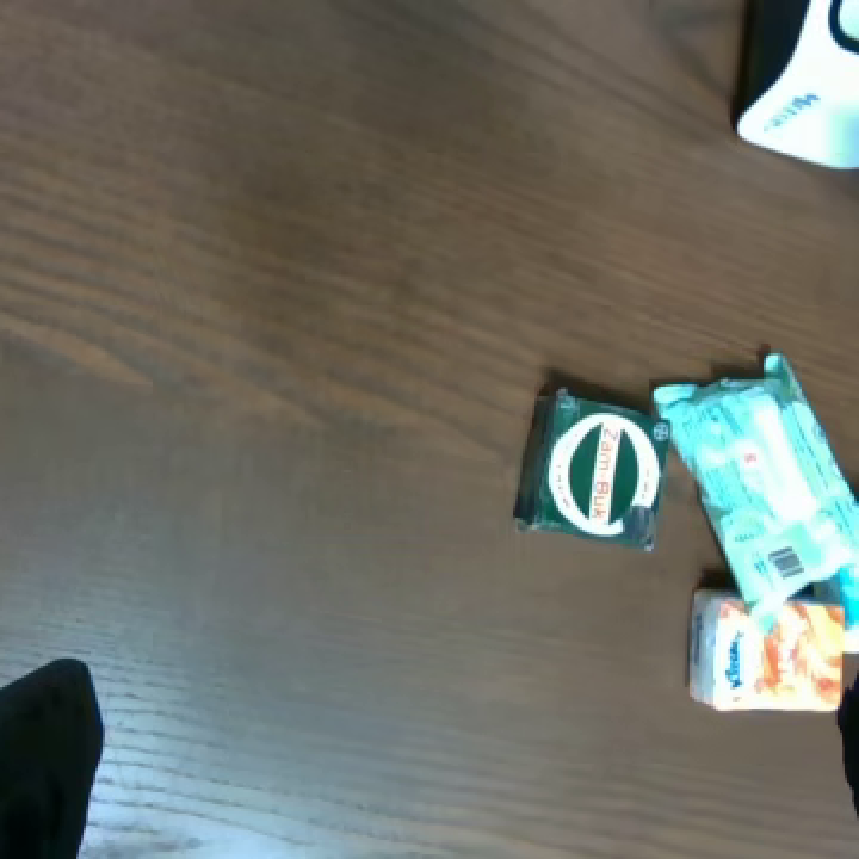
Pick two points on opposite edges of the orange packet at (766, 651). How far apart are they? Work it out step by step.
True size: about 7.6 cm
Edges: (688, 649), (840, 653)
Size in pixels = sqrt((840 - 688)^2 + (653 - 649)^2) = 152 px
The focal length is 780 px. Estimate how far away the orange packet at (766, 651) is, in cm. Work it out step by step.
Distance from the camera = focal length * true size / size in pixels = 780 * 7.6 / 152 = 39.0 cm
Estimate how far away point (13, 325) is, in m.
0.311
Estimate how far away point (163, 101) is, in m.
0.333
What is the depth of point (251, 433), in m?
0.337
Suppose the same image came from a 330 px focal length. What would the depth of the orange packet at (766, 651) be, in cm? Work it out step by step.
Distance from the camera = focal length * true size / size in pixels = 330 * 7.6 / 152 = 16.5 cm
